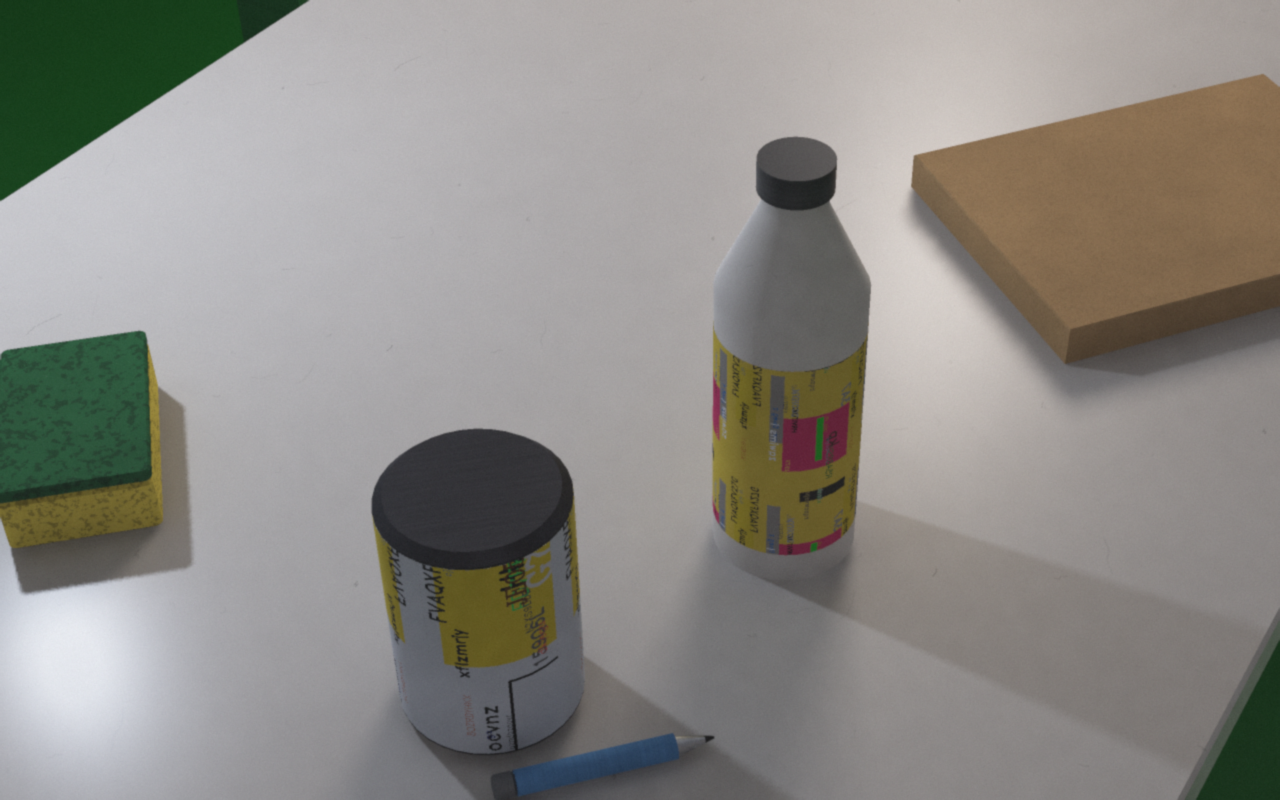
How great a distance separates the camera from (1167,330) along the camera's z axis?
3.067ft

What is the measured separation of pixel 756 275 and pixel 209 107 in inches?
19.70

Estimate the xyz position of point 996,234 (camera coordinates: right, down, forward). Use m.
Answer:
(0.179, -0.083, 0.970)

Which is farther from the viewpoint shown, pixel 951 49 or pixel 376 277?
pixel 951 49

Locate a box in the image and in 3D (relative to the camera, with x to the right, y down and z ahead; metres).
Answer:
(1124,215), at (0.245, -0.093, 0.980)

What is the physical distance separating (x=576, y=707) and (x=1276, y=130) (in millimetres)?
529

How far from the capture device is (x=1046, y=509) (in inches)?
33.40

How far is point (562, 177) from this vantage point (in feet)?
3.464

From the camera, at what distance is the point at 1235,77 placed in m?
1.120

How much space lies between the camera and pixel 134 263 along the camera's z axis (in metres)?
1.003

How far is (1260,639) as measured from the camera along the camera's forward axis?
788 mm

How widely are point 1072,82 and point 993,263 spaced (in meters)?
0.203

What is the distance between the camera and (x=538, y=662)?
2.369 feet

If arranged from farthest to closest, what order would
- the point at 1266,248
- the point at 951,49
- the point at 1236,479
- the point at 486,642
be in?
the point at 951,49, the point at 1266,248, the point at 1236,479, the point at 486,642

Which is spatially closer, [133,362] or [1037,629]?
[1037,629]

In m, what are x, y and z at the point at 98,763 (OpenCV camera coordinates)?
(-0.210, 0.141, 0.752)

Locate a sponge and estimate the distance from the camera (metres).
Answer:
(79, 439), 0.847 metres

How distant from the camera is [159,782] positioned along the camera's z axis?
0.744 metres

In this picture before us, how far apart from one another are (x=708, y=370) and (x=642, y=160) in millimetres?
186
